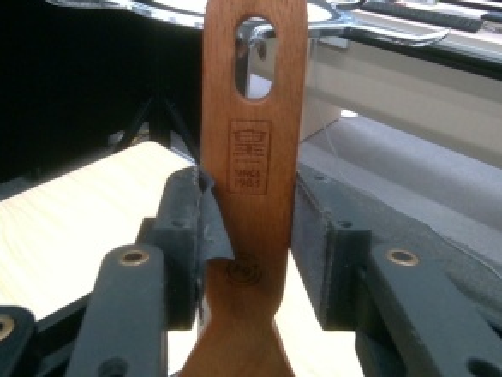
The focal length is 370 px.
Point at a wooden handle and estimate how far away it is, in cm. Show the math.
Position in the image: (249, 134)
Endpoints: (207, 169), (294, 173)
Size in the image = √((294 - 207)² + (173 - 169)²) = 87 px
True size ≈ 2.2 cm
Distance from the camera = focal length · true size / size in the image = 370 · 2.2 / 87 = 9.4 cm
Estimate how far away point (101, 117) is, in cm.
156.0
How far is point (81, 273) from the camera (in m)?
0.499
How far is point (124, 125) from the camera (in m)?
1.689
